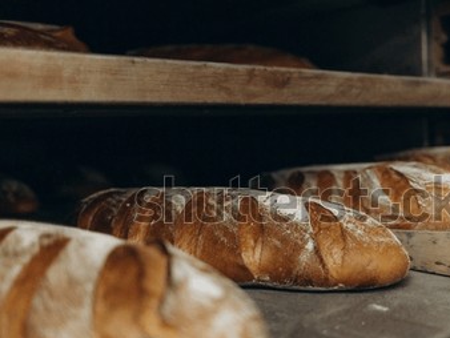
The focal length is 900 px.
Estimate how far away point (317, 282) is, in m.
0.754
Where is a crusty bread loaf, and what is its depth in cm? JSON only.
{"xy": [257, 236], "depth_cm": 77.1}
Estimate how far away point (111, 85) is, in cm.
73.2
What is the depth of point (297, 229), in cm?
76.4
